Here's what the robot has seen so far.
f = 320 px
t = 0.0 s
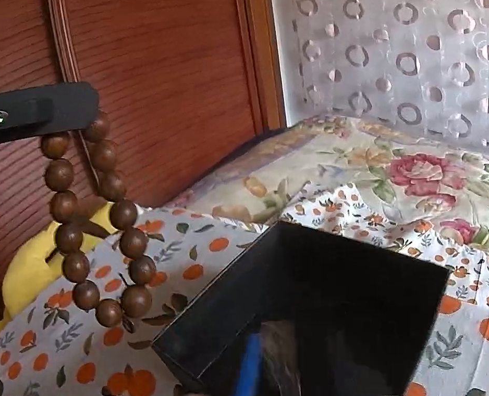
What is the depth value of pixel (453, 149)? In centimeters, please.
101.8
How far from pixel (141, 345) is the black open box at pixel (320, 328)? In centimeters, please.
14.0
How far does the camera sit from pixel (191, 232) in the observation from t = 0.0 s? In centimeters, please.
35.1
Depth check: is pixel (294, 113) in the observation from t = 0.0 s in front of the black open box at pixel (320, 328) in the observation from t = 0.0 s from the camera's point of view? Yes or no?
no
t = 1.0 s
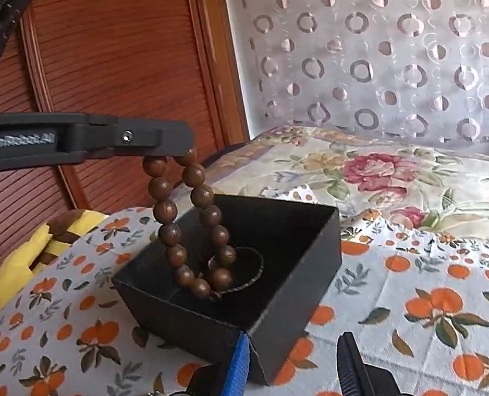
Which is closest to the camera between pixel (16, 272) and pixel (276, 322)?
pixel (276, 322)
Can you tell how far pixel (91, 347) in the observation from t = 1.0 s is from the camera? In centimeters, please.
23.3
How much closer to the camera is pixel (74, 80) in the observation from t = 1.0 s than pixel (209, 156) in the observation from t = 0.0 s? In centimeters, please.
32.9
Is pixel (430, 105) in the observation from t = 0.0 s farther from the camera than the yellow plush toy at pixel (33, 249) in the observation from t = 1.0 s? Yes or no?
yes
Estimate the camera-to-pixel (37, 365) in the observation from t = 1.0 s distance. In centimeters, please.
22.4
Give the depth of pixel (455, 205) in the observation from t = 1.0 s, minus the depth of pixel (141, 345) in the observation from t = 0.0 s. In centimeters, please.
52.6
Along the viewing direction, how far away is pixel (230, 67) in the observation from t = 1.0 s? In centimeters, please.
217.6
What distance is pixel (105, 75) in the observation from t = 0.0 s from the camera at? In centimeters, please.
79.5
